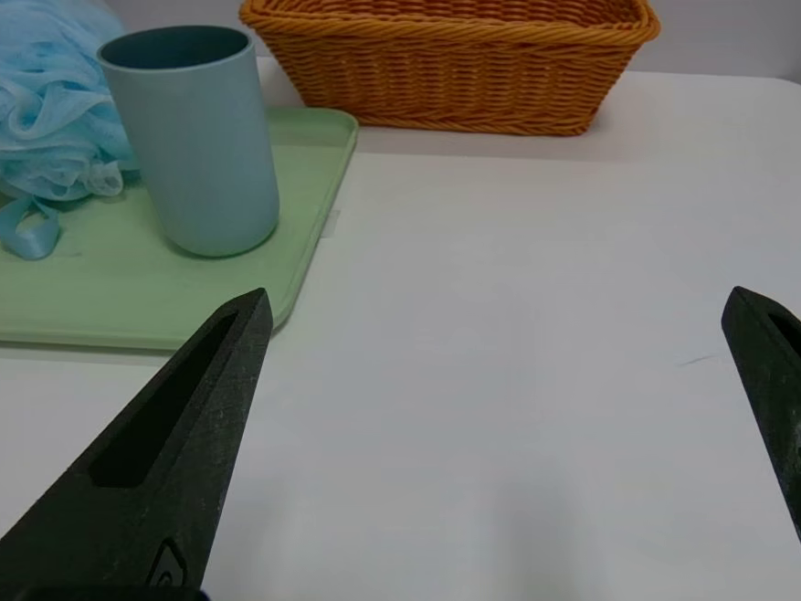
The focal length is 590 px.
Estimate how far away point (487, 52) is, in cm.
40.1
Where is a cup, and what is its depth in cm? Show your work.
Pixel: (192, 137)
Edge pixels: (134, 152), (268, 129)
Size in pixels = √((268 − 134)² + (152 − 129)²) = 136 px
Physical size ≈ 6.4 cm
Depth = focal length × physical size ÷ size in pixels = 590 × 6.4 ÷ 136 = 27.8 cm
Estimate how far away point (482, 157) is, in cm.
43.1
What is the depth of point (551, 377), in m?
0.27
